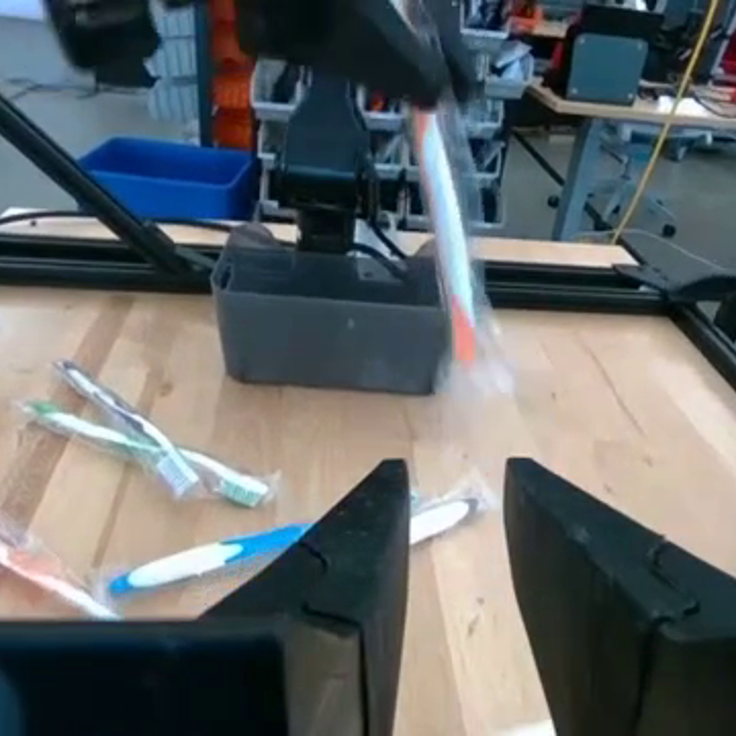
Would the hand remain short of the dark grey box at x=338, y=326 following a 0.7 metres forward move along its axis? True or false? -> False.
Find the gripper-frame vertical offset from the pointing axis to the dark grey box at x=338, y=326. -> Down 0.084 metres.
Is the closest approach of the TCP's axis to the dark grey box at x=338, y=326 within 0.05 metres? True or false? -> False.
